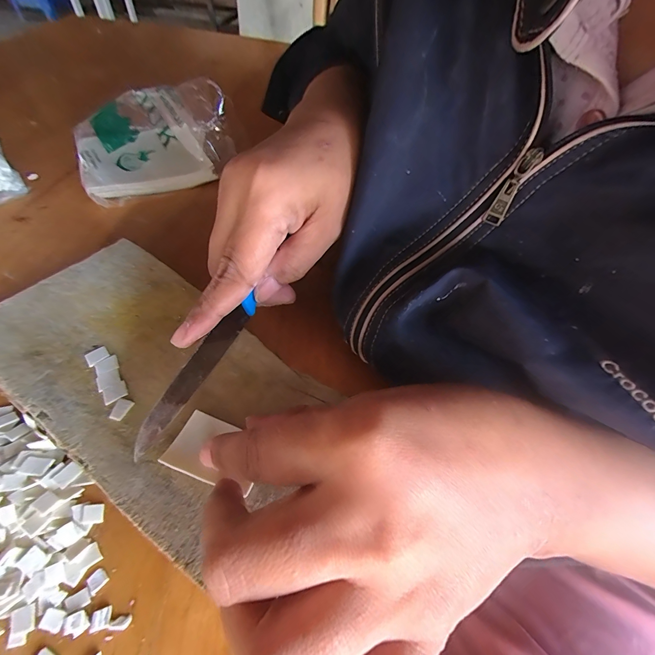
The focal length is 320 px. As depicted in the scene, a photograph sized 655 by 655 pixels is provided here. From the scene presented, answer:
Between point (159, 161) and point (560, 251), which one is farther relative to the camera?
point (159, 161)

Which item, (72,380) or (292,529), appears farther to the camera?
(72,380)

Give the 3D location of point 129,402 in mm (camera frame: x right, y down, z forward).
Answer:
(-98, 37, 158)

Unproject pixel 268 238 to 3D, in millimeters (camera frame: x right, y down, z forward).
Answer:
(-28, -42, 151)

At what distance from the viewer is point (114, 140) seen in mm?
263

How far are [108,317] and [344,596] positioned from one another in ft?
0.60

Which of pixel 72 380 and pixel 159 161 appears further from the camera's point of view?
pixel 159 161

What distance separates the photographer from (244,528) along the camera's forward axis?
0.09 m

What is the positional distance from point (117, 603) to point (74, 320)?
139 millimetres

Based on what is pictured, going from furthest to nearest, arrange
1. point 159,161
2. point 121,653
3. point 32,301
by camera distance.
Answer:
point 159,161 > point 32,301 > point 121,653

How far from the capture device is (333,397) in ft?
0.56

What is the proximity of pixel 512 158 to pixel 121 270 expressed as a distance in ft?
0.76

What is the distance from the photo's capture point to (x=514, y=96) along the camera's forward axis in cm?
14.7

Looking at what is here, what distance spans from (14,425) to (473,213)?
10.06 inches

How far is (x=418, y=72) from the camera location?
0.484 feet

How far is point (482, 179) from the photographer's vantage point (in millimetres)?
166

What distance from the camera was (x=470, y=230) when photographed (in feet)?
0.57

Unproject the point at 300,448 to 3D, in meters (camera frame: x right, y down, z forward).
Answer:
(-0.008, 0.037, 0.099)

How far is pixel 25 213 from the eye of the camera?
0.25 m

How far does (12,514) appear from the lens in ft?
0.43

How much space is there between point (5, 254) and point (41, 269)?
0.03 metres

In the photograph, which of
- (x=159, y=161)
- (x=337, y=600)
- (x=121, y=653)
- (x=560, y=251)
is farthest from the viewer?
(x=159, y=161)

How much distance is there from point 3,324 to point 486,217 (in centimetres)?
26.5
